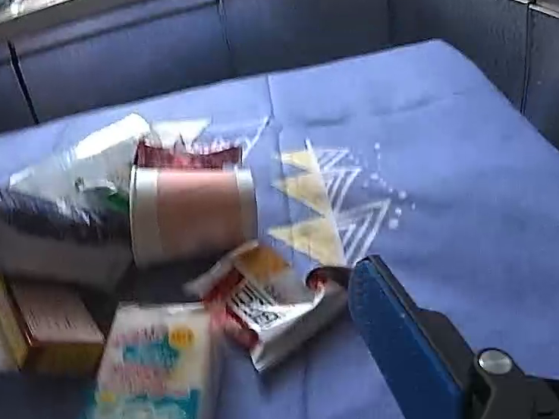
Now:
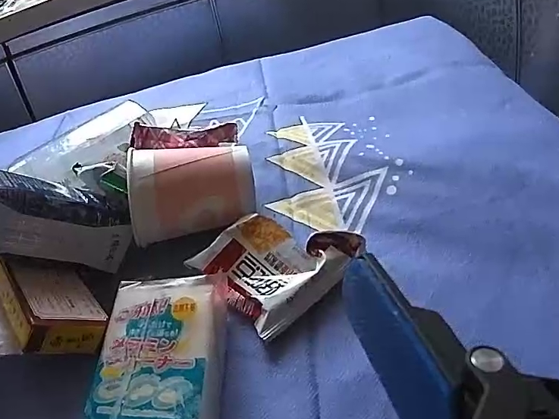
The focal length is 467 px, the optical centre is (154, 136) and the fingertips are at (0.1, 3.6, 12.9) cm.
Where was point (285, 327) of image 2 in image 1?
[281, 359]
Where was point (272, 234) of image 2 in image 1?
[272, 264]
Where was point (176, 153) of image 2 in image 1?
[179, 175]
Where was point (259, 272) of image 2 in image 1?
[258, 302]
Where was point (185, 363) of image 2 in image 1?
[180, 393]
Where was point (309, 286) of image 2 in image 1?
[306, 319]
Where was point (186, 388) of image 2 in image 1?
[180, 416]
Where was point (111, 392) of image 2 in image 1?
[105, 417]
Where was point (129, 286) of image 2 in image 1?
[127, 309]
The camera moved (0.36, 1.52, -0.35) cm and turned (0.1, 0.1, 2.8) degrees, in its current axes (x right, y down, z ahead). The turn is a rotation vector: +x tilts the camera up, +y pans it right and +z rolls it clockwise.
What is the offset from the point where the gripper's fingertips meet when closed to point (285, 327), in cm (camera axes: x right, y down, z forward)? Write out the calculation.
Match in image 1: (281, 359)
Lens distortion: too large to triangulate
Estimated depth ≈ 23.9 cm
Right of the camera ≈ 7.3 cm
Down from the camera ≈ 10.7 cm
From the fingertips = (right, down, depth) - fingertips = (7.3, 10.7, 23.9) - (0.1, 3.6, 12.9) = (7.2, 7.1, 11.0) cm
Between the fingers? no
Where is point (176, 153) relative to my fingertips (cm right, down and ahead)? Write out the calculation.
Match in image 1: (179, 175)
Lens distortion: small
Without the rotation = (179, 175) rotated by (-0.1, -0.1, -2.8) degrees = (180, 175)
Disparity in y = 175 - 153 = 22 px
Pixels from centre = 175 - 136 = 39 px
Depth = (focal length * move down - pixels from centre * move ahead) / disparity = (467 * 1.52 - 39 * (-0.35)) / 22 = (709.84 - (-13.65)) / 22 = 723.49 / 22 = 32.9 cm
Right of the camera = (x - centre x) * depth / focal length = (176 - 154) * 32.9 / 467 = 1.5 cm
Down from the camera = (y - centre y) * depth / focal length = (153 - 136) * 32.9 / 467 = 1.2 cm
From the fingertips = (right, down, depth) - fingertips = (1.5, 1.2, 32.9) - (0.1, 3.6, 12.9) = (1.4, -2.4, 20.0) cm
Between the fingers? no
